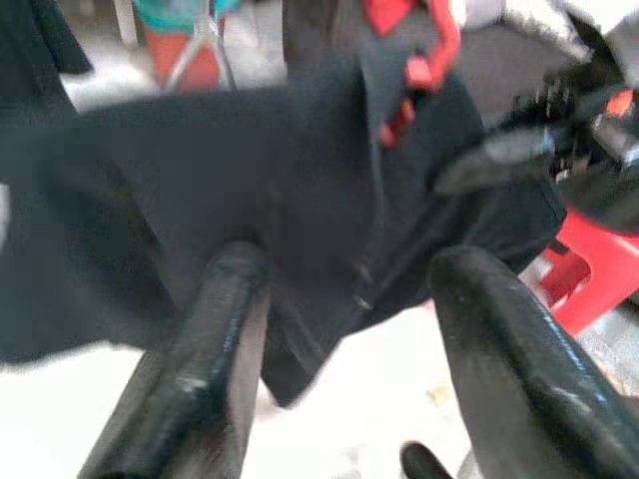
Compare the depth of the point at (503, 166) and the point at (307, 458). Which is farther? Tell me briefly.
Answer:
That would be the point at (307, 458).
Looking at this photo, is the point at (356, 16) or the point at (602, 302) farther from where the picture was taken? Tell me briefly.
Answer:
Farther: the point at (356, 16)
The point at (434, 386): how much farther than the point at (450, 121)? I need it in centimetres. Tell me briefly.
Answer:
My estimate is 67 centimetres.
